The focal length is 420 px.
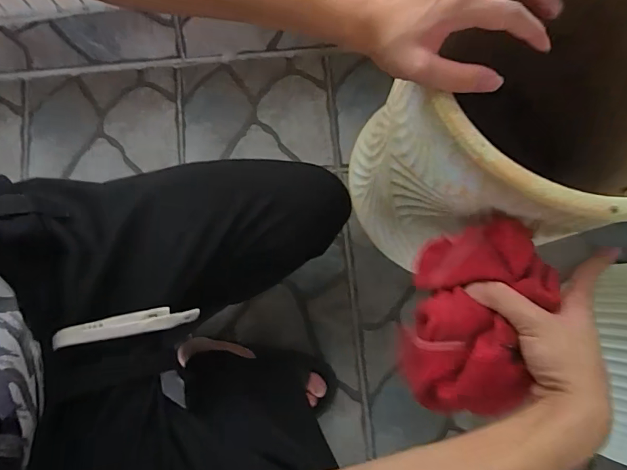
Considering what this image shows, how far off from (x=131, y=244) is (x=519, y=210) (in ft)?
1.313

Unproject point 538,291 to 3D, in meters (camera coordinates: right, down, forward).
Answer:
(0.178, 0.044, 0.328)

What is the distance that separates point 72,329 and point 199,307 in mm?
127

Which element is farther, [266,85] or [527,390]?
[266,85]

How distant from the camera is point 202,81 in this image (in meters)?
0.854

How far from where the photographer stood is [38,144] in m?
0.844

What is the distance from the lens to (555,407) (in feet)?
0.932

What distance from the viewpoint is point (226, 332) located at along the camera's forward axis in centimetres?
71.9

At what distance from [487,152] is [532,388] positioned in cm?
18.6

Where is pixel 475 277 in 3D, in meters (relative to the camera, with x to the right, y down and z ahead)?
(0.139, 0.037, 0.358)

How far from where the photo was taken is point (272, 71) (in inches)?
33.82

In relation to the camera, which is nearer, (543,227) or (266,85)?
(543,227)

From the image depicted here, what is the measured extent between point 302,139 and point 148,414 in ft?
1.925

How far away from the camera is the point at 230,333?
2.364 ft

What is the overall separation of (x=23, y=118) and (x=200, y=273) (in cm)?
65.7

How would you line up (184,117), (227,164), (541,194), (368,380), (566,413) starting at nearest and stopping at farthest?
(566,413)
(541,194)
(227,164)
(368,380)
(184,117)

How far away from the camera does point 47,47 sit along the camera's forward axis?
0.836m

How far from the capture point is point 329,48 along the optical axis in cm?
85.1

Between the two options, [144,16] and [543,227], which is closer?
[543,227]

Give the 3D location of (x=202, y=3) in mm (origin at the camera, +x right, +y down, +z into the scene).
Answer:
(-83, -174, 313)

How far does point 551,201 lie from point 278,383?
442 millimetres

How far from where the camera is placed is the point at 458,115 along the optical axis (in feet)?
1.085

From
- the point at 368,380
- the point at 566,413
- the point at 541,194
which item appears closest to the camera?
the point at 566,413
